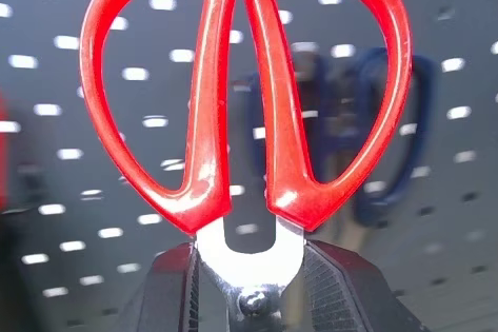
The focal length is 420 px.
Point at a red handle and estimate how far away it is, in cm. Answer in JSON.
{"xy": [297, 198], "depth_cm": 9.3}
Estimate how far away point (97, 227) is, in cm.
19.9
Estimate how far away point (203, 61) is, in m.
0.095
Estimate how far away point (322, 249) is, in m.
0.090
